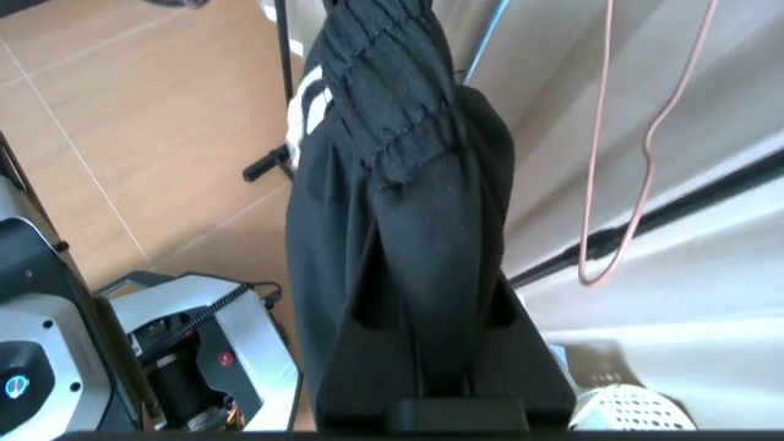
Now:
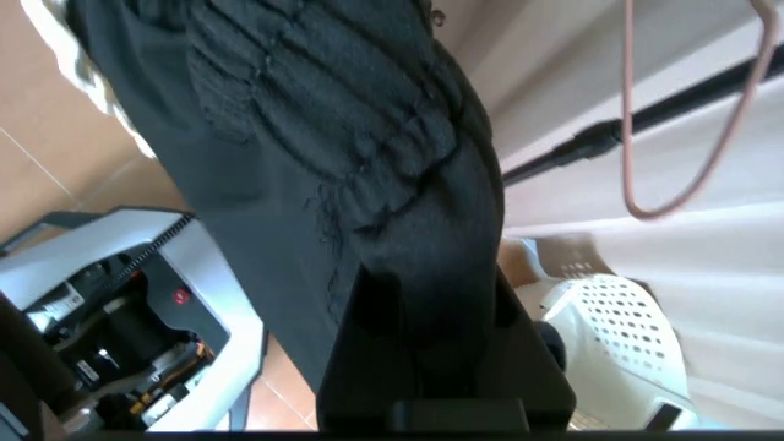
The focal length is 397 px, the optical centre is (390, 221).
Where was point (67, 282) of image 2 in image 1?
[133, 333]
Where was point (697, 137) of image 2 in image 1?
[704, 254]
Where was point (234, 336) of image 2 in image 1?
[266, 404]
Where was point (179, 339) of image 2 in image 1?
[214, 403]
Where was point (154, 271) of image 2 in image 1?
[207, 333]
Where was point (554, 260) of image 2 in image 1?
[584, 370]
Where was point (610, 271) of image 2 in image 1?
[640, 383]
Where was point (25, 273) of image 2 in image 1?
hidden
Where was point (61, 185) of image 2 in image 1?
[142, 250]
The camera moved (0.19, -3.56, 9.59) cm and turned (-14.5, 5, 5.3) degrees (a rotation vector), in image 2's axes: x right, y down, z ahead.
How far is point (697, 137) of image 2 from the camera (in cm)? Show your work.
In image 1: (704, 254)
Lens distortion: small
Without the rotation = (704, 254) rotated by (14.5, -5, -5.3) degrees = (654, 127)
Disparity in x = 654 - 697 = -43 px
Pixels from centre = 654 - 390 = 264 px
Depth = (focal length × move right - pixels from centre × move ahead) / disparity = (397 × 0.19 - 264 × 9.59) / (-43) = (75.43 - 2531.76) / (-43) = -2456.33 / (-43) = 57.1 cm
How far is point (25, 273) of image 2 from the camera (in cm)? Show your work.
In image 1: hidden, so can't triangulate
Depth ≈ 75.3 cm
